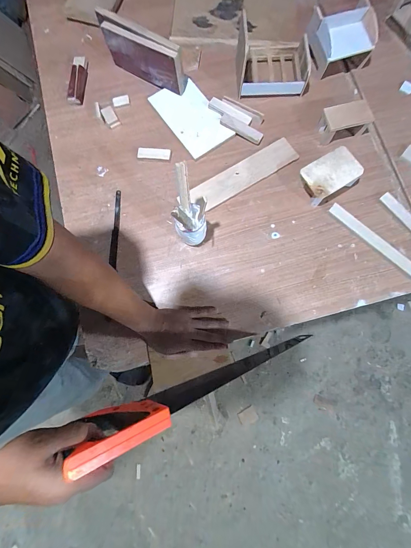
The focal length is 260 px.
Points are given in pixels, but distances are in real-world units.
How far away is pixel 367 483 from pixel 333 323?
0.69 metres

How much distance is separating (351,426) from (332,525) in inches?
15.80

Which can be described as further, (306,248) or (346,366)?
(346,366)

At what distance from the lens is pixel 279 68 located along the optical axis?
2.319 feet

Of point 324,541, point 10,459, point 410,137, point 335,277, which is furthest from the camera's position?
point 324,541

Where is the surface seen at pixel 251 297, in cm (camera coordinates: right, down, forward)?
(10.1, 5.1, 57.6)

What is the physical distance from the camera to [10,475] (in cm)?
25.0

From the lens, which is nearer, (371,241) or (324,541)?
(371,241)

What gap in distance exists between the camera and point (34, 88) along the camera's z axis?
141.4 centimetres

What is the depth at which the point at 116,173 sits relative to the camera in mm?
635

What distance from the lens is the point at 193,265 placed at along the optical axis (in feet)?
1.94

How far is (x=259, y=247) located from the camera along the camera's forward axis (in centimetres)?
59.8

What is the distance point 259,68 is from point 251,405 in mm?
1277

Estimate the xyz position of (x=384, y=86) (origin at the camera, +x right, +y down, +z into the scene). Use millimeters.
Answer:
(462, -486, 677)

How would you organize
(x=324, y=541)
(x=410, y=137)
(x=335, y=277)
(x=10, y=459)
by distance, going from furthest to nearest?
(x=324, y=541)
(x=410, y=137)
(x=335, y=277)
(x=10, y=459)

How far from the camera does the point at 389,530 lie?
3.585 ft

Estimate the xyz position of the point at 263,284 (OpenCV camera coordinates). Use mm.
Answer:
(129, 24, 582)

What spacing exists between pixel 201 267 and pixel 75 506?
4.308 ft

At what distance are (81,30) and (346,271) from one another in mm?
914

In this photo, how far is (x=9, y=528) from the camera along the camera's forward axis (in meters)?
1.12

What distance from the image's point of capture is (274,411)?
3.973 feet

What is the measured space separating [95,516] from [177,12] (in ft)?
6.09
